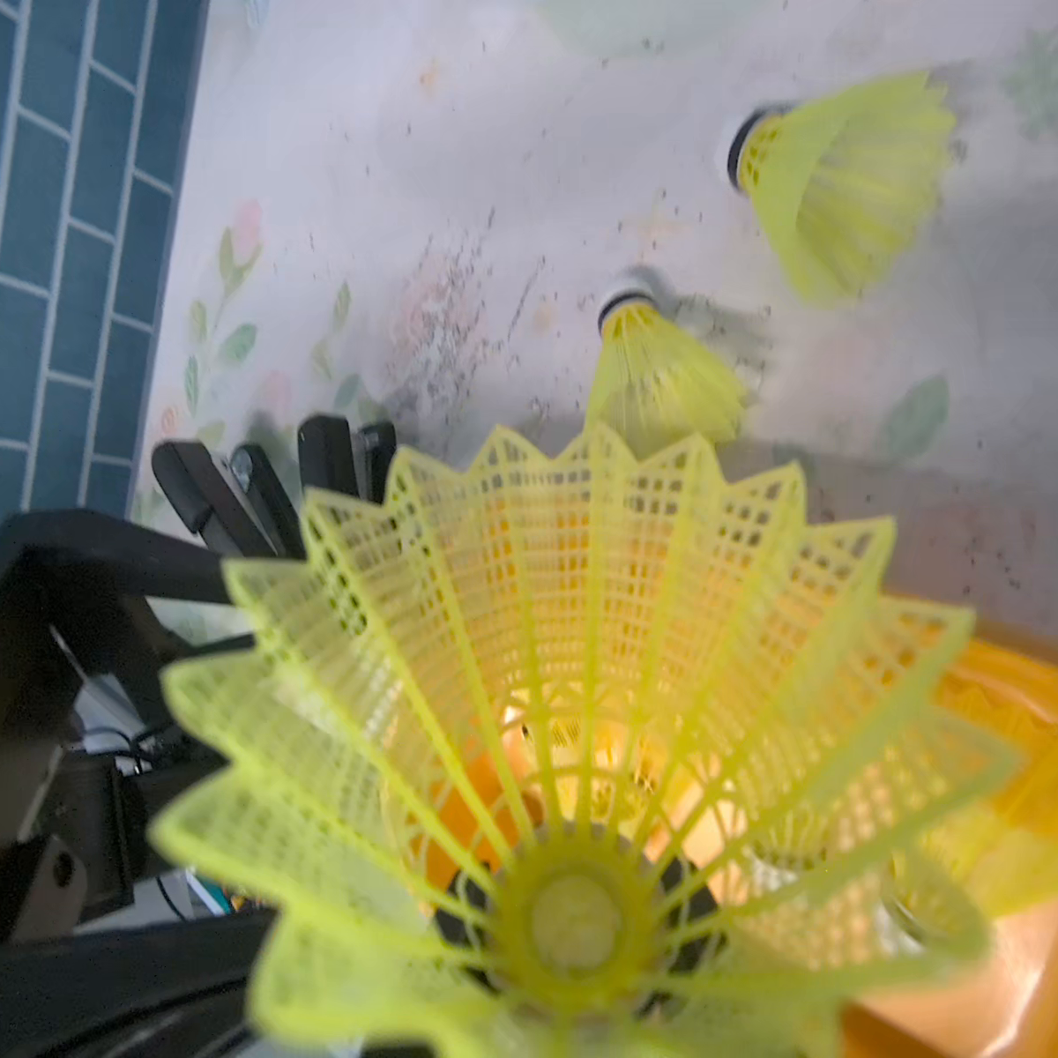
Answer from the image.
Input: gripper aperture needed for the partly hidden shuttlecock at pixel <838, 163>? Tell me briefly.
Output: It's about 7.0 cm across.
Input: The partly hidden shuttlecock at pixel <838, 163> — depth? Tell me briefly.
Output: Its depth is about 21.0 cm.
